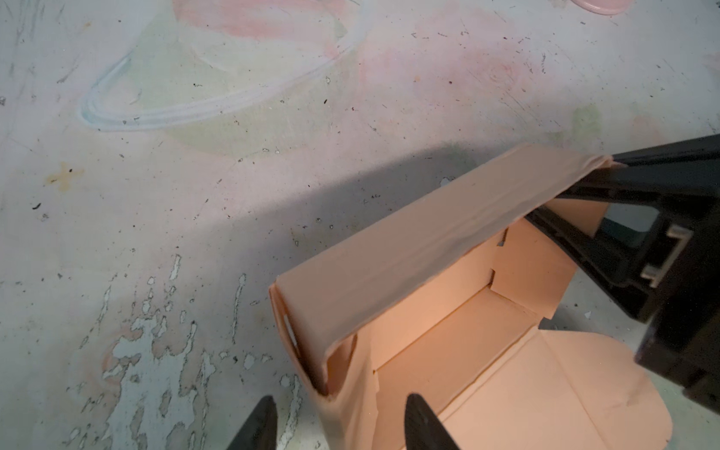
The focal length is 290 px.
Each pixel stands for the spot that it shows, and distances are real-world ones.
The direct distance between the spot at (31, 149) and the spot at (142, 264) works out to 5.0 in.
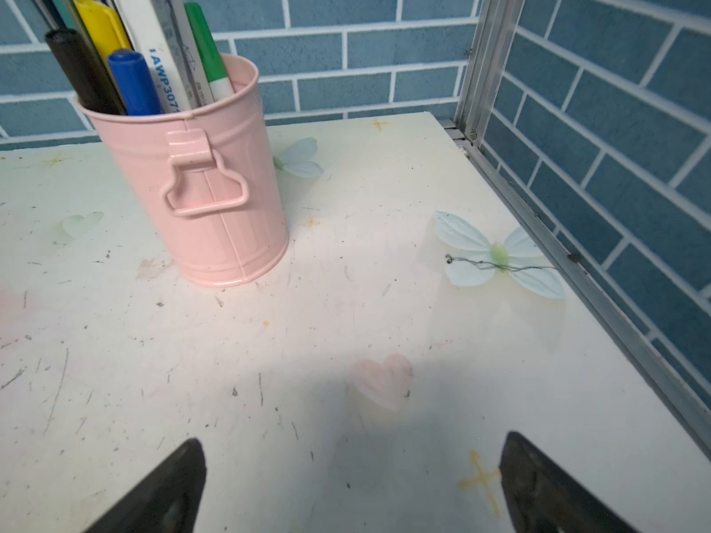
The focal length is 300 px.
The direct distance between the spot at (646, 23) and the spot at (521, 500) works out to 12.9 in.
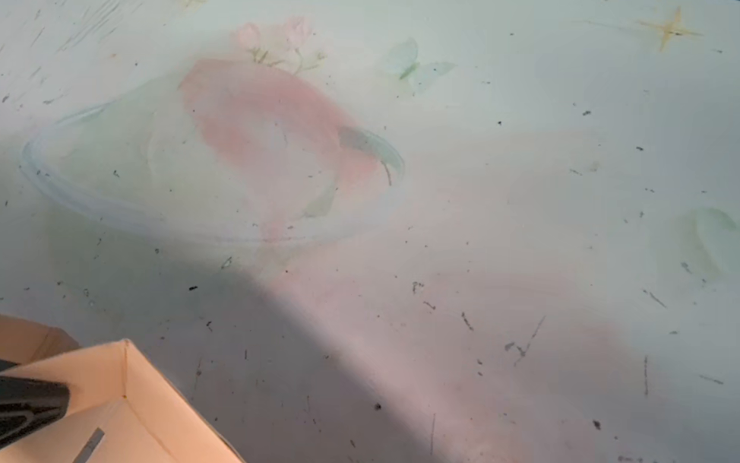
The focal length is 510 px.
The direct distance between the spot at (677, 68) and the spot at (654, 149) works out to 2.3 in.
